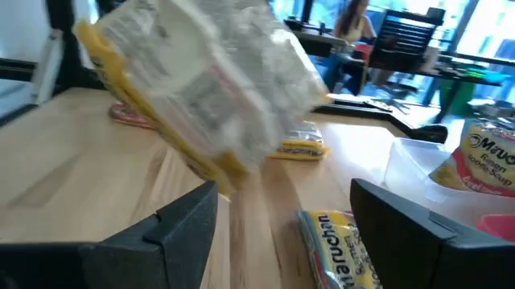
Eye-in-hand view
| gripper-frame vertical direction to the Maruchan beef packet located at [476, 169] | down |
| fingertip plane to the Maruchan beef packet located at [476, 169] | 21.3 cm |
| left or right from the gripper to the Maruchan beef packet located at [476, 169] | right |
